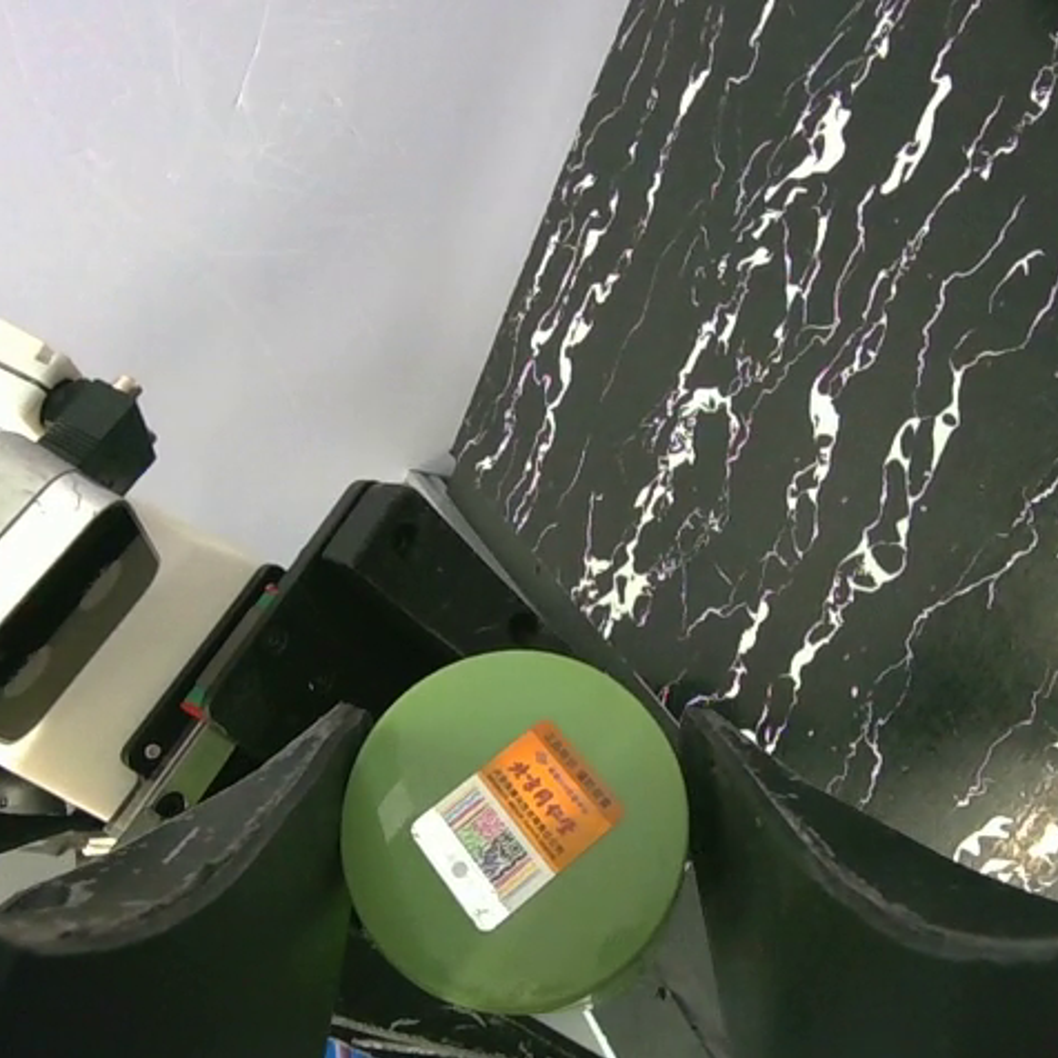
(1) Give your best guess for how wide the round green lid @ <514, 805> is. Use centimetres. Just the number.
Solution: 4.6
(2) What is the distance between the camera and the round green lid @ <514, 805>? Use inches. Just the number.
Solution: 4.7
